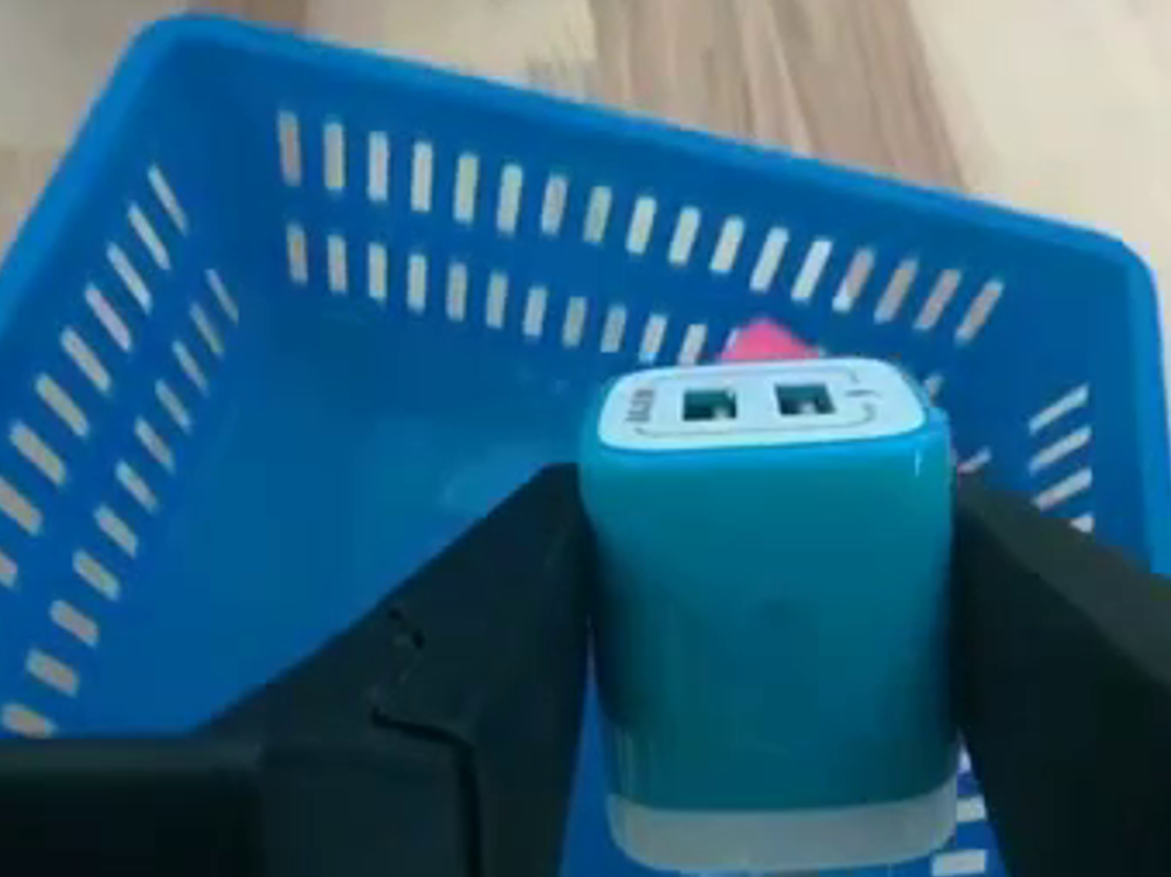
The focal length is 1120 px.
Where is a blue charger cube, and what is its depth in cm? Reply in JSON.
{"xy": [772, 567], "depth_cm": 9.1}
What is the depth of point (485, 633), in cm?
7.1
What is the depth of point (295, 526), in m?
0.18
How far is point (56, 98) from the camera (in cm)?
21.8
